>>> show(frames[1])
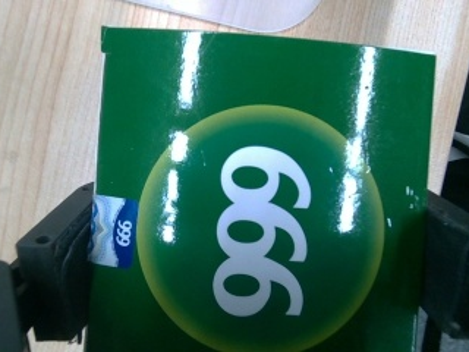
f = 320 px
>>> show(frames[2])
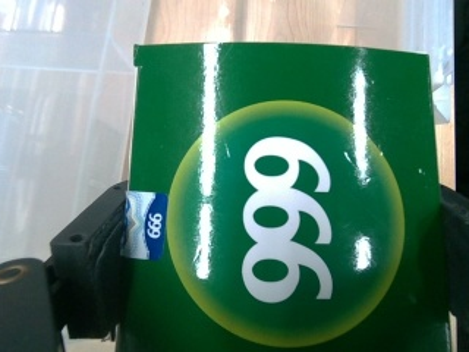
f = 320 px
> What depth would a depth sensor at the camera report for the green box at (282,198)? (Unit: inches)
About 2.9 inches.
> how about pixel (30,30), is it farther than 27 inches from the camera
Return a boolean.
False
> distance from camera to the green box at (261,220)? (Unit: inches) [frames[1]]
About 2.8 inches.
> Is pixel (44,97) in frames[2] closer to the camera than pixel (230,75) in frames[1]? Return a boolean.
False
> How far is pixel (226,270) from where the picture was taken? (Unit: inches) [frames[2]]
About 2.9 inches.
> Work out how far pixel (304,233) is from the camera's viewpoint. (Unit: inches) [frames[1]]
About 2.8 inches.
